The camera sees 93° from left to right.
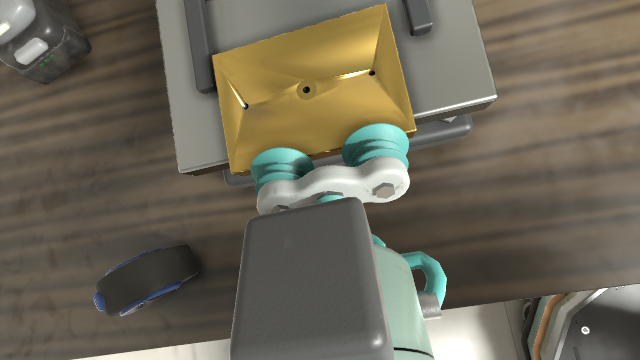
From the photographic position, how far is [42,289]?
34.2 centimetres

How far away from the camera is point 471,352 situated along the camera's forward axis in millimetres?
1064

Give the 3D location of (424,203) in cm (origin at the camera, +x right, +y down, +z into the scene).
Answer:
(9.4, 2.1, 27.6)

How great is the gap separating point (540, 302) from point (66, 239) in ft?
3.89

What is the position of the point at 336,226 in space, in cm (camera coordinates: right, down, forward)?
(0.4, 1.1, 7.2)

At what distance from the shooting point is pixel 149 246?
0.32m

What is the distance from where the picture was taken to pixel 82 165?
34.6 centimetres

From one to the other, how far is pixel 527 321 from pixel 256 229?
1185mm

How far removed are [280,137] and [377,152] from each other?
5.6 centimetres

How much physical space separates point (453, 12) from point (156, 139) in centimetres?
30.4

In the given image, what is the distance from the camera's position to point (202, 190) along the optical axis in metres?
0.32

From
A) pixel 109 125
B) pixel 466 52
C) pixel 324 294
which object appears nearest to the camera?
pixel 324 294

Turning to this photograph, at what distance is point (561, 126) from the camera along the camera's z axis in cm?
26.1

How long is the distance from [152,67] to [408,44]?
0.29 metres

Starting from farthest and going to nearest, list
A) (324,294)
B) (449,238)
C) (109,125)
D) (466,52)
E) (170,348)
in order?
(170,348) > (109,125) > (449,238) > (466,52) > (324,294)

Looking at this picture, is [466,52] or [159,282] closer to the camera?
[466,52]

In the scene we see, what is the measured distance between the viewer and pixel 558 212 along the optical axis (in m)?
0.26

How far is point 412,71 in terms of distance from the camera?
6.65 inches

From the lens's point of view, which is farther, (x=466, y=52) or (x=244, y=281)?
(x=466, y=52)

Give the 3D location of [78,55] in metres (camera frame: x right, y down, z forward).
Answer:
(-0.279, -0.144, 0.354)

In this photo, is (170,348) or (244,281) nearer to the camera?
(244,281)

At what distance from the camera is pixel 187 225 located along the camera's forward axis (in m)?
0.32

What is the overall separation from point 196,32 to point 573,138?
0.30m
